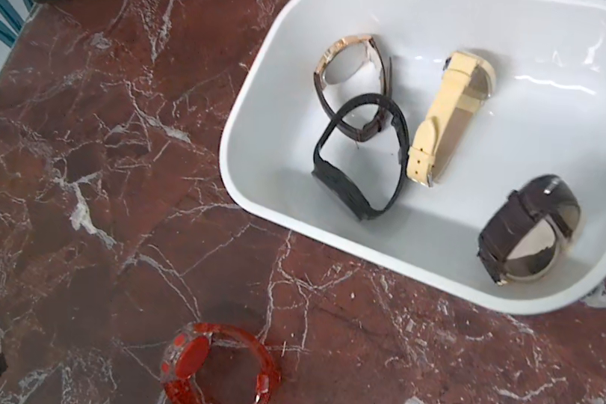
Held up as a printed transparency and seen from its reverse side, which side of the cream watch near (452, 120) would the gold-cased watch near (350, 62) be on, left or right?
A: left
B: right
Answer: B
Rotate this picture by 180°. Which side is the dark brown watch near (528, 227) on relative to the gold-cased watch near (350, 62), left or right?
A: right
B: left
Answer: B
Starting from the centre of the picture, which direction leads away from the cream watch near (452, 120), left or right?
A: right
B: left
Answer: B
Were the dark brown watch near (528, 227) exchanged with an item placed at the very middle of the picture, in which direction, right or left, would the dark brown watch near (528, 227) be carried?
A: right
B: left
Answer: B
